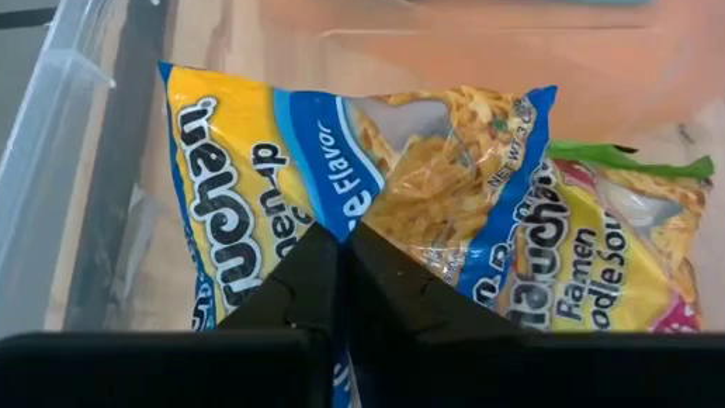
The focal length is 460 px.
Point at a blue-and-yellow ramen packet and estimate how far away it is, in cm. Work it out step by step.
Position in the image: (311, 169)
Endpoints: (179, 196), (513, 217)
Apparent span = sqrt((513 - 179)^2 + (217 - 196)^2) = 335 px
True span ≈ 8.8 cm
Distance = focal length * true span / apparent span = 460 * 8.8 / 335 = 12.1 cm
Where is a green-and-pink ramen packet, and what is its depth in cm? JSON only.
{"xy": [634, 252], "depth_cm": 15.1}
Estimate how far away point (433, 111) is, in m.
0.124
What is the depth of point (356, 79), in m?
0.271
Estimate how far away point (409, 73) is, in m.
0.266
